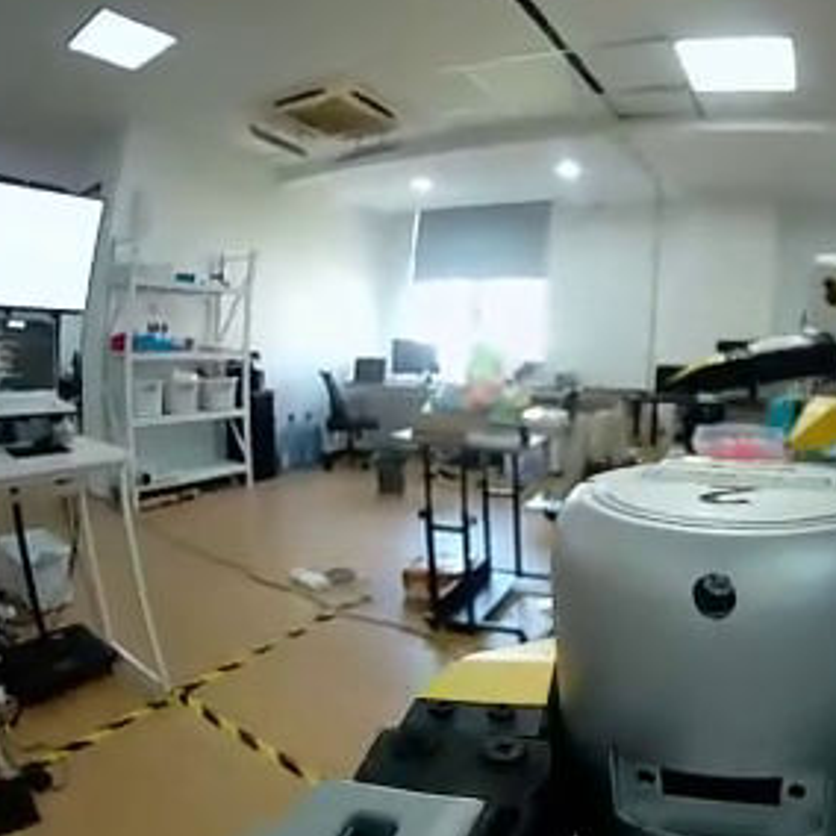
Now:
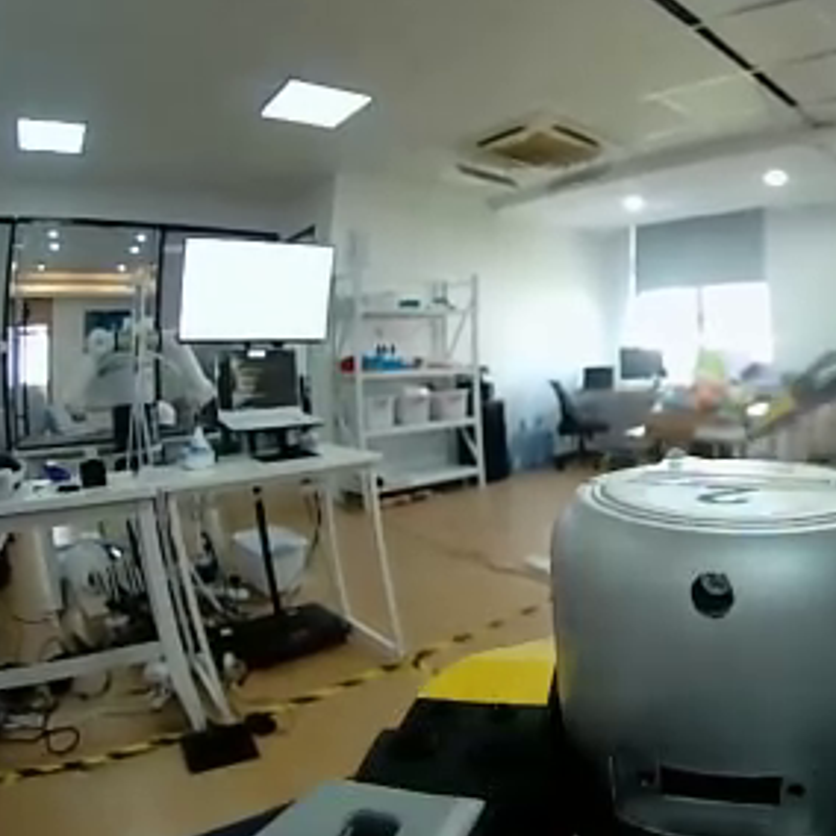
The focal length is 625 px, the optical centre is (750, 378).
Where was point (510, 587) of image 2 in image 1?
[280, 605]
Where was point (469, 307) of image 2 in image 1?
[244, 286]
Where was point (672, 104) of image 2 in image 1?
[476, 79]
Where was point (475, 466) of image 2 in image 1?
[243, 463]
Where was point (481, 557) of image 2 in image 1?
[249, 570]
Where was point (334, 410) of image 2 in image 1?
[103, 394]
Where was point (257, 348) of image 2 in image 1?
[17, 318]
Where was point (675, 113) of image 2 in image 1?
[477, 89]
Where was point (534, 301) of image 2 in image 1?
[310, 283]
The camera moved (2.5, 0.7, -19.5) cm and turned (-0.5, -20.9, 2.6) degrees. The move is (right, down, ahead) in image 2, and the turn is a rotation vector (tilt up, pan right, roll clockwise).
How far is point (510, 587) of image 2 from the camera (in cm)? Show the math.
Same point in image 1: (280, 605)
Lens distortion: too large to triangulate
Estimated depth ≈ 262.1 cm
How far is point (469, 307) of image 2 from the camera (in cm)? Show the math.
Same point in image 1: (244, 286)
Lens distortion: too large to triangulate
Estimated depth ≈ 490.3 cm
